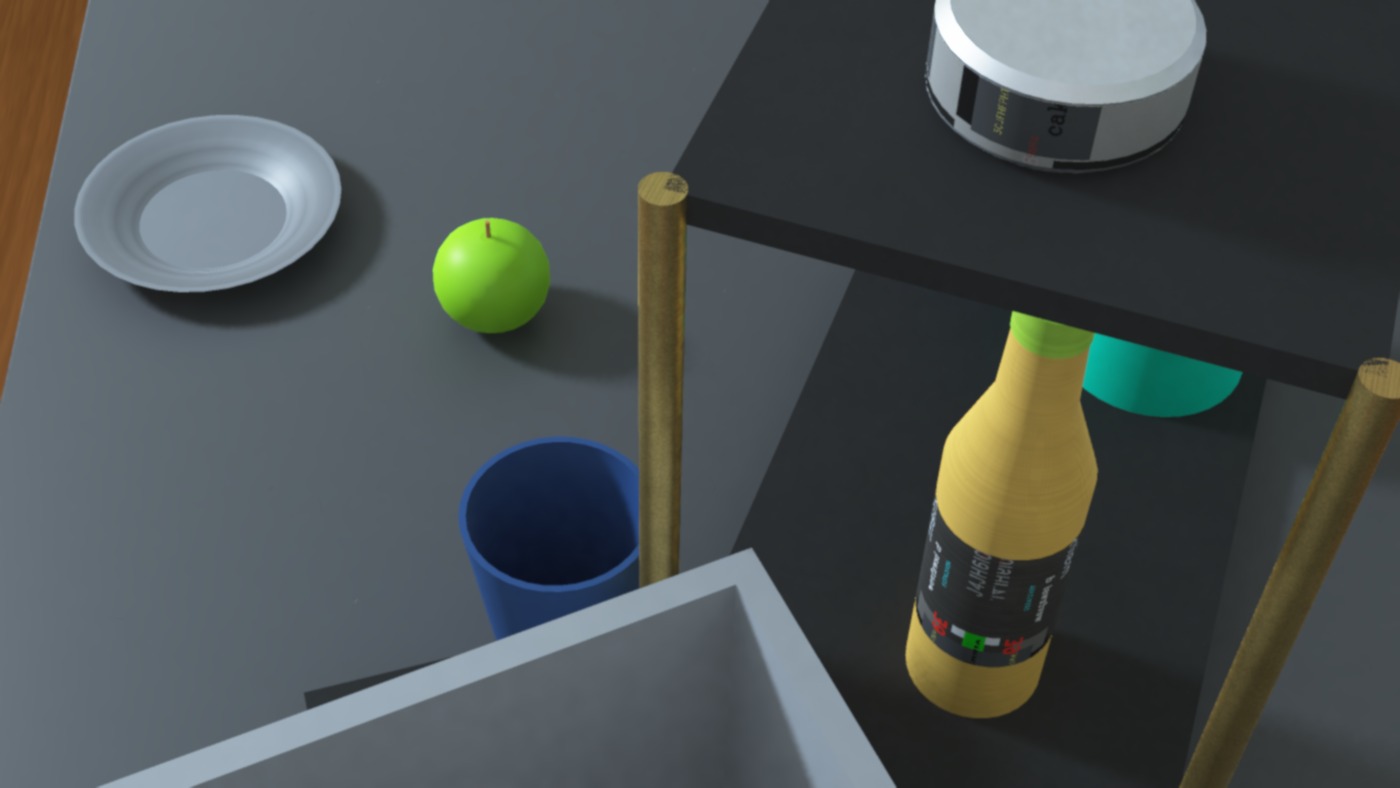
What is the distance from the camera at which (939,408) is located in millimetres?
918

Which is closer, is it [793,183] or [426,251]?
[793,183]

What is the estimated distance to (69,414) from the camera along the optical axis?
0.919 m

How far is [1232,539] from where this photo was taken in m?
0.867

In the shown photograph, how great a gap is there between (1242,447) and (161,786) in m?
0.551

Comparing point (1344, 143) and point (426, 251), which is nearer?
point (1344, 143)

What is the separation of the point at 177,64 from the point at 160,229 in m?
0.150

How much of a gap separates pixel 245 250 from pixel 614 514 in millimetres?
316

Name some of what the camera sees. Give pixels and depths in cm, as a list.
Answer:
- plate (207, 203): 101.9 cm
- bottle (1005, 527): 70.0 cm

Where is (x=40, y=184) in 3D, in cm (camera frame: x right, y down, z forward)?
(-79.0, -25.1, 219.8)

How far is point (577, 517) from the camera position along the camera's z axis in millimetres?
810

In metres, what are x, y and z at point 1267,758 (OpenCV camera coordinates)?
(0.248, 0.160, 0.803)

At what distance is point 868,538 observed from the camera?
86.3cm

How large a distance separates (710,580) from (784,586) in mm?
197

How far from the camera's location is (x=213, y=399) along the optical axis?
928mm

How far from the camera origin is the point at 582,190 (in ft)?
3.408

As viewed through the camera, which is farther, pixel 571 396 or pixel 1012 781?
pixel 571 396

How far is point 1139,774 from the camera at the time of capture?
0.782 meters
